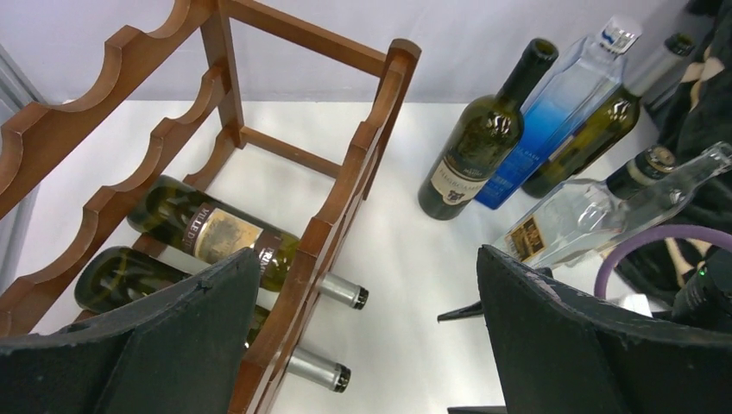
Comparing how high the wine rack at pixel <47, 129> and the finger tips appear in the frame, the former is higher.
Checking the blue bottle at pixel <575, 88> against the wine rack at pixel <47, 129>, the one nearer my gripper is the wine rack.
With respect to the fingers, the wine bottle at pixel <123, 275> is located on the left.
